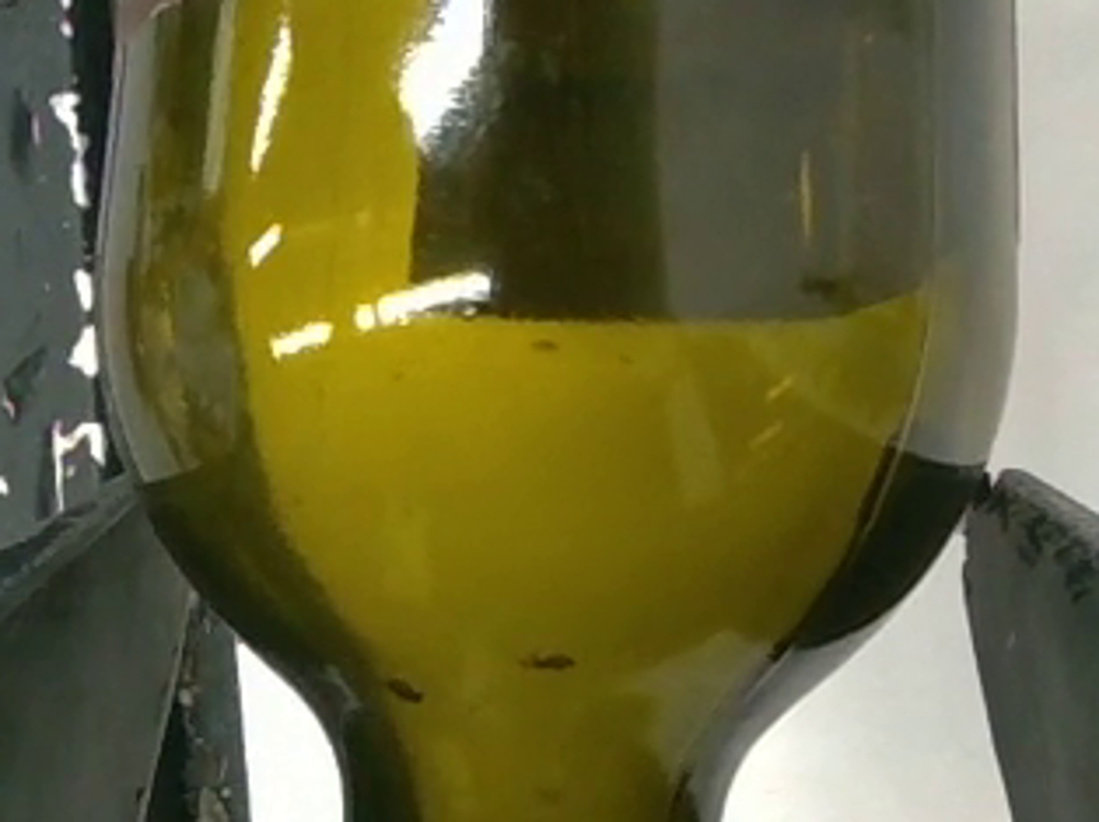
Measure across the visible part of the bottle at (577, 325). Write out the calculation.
Real size: about 6.7 cm
Endpoints: (103, 325), (1009, 325)
Size in the image = 1009 - 103 = 906 px
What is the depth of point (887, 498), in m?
0.105
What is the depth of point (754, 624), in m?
0.103
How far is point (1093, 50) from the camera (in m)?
0.244
